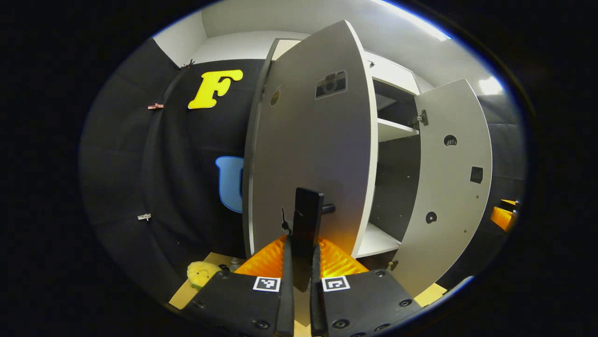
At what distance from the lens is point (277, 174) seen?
0.745ft

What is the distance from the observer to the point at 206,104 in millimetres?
615

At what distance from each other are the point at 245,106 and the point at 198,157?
1.247 ft

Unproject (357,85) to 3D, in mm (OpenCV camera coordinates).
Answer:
(57, -92, 114)

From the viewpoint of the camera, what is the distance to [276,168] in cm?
23.0

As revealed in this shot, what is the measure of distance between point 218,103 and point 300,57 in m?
0.63

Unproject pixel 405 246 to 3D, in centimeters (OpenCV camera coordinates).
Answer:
(36.5, 29.3, 34.8)

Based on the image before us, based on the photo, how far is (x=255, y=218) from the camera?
29.6 cm

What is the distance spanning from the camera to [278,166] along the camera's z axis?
8.87 inches

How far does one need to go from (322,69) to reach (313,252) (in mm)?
228

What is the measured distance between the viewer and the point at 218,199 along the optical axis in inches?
26.26

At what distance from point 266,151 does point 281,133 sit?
0.186ft

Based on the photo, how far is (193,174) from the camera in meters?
0.63

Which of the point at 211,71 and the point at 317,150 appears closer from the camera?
the point at 317,150

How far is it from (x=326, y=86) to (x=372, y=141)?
0.10 meters

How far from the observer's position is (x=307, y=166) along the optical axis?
0.17 metres

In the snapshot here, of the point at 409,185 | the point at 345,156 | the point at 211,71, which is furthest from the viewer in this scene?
the point at 211,71

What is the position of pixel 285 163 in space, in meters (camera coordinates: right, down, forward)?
(-0.017, -0.011, 0.209)

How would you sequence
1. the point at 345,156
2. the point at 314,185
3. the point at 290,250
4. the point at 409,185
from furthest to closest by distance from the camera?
the point at 409,185, the point at 314,185, the point at 345,156, the point at 290,250

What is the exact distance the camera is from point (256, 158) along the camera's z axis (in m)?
0.30

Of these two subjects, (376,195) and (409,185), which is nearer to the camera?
(409,185)

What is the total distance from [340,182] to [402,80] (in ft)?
1.73

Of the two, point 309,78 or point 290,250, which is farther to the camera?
point 309,78
